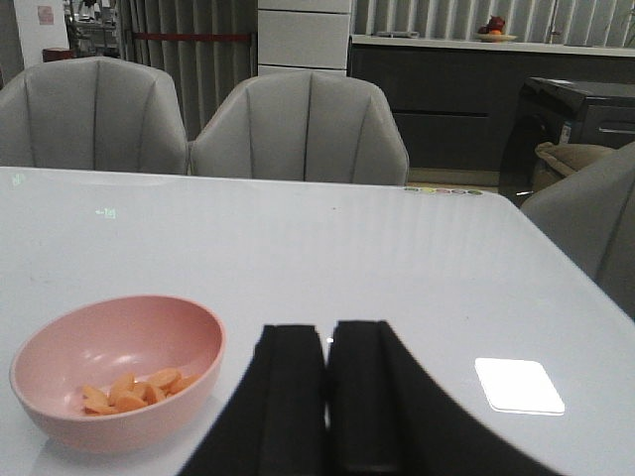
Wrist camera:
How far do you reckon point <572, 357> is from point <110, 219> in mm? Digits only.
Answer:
588
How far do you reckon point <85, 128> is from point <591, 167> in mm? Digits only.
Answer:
1065
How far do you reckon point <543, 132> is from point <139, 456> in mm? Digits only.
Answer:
1904
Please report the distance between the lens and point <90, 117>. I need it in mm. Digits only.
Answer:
1172
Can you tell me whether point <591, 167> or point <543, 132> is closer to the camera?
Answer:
point <591, 167>
